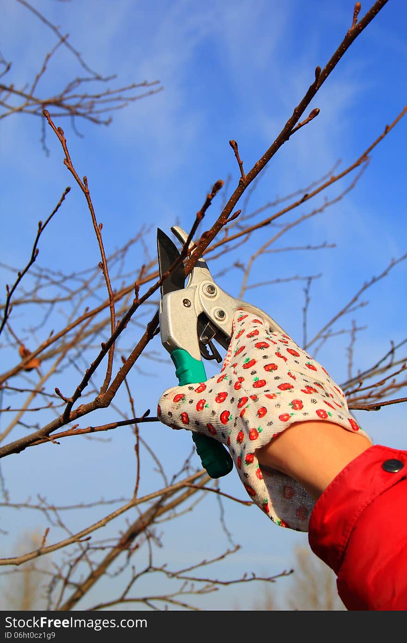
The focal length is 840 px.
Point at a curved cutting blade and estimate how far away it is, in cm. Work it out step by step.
Pixel: (167, 262)
Endpoints: (159, 227), (174, 290)
Size in the image = √((174 - 159)² + (290 - 227)²) = 65 px
True size ≈ 5.4 cm
Distance = focal length · true size / size in the image = 840 · 5.4 / 65 = 69.8 cm
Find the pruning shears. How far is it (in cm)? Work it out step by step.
Pixel: (197, 330)
Endpoints: (180, 227), (220, 476)
Size in the image = √((220 - 180)² + (476 - 227)²) = 252 px
True size ≈ 20.5 cm
Distance = focal length · true size / size in the image = 840 · 20.5 / 252 = 68.3 cm
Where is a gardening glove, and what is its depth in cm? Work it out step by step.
Pixel: (260, 410)
Endpoints: (237, 312), (291, 528)
Size in the image = √((291 - 237)² + (528 - 312)²) = 223 px
True size ≈ 15.3 cm
Distance = focal length · true size / size in the image = 840 · 15.3 / 223 = 57.6 cm
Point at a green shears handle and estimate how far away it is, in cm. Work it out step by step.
Pixel: (202, 442)
Endpoints: (181, 349), (220, 477)
Size in the image = √((220 - 181)² + (477 - 349)²) = 134 px
True size ≈ 10.0 cm
Distance = focal length · true size / size in the image = 840 · 10.0 / 134 = 62.7 cm
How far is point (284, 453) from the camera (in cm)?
53.3
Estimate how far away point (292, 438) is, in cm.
53.2
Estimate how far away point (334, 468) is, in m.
0.51
